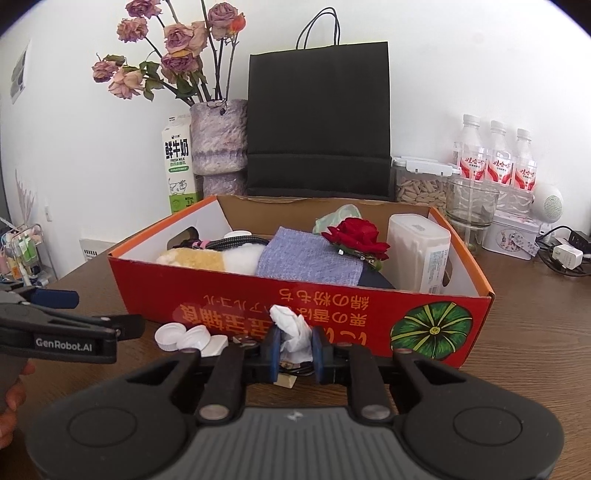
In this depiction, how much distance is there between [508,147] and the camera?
370 mm

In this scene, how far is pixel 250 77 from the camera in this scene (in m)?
0.41

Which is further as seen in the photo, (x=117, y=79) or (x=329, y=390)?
(x=117, y=79)

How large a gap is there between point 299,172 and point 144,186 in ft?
1.78

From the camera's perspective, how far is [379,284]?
235 mm

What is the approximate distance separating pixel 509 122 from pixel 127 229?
3.722 feet

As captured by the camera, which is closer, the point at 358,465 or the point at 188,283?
the point at 358,465

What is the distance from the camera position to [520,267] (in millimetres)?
325

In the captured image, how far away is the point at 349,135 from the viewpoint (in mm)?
401

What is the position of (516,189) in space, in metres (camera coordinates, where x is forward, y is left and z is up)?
(0.384, -0.421, 0.148)

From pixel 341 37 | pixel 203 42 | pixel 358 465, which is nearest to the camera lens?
pixel 358 465

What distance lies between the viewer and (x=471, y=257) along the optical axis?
0.648 feet

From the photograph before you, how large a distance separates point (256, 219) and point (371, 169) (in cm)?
20.0

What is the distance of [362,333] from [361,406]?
0.425 ft

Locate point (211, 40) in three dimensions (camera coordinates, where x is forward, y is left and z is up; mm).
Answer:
(335, 146, 389)

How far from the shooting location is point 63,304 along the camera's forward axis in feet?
0.64

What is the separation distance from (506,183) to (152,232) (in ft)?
1.91

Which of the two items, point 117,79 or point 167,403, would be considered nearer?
point 167,403

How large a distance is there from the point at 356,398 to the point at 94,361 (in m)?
0.14

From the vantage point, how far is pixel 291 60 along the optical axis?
0.38 m

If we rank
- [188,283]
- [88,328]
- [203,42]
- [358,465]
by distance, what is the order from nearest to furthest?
1. [358,465]
2. [88,328]
3. [188,283]
4. [203,42]

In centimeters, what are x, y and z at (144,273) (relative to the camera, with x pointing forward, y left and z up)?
(21.3, 13.2, -0.6)

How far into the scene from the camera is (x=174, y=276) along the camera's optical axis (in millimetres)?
203
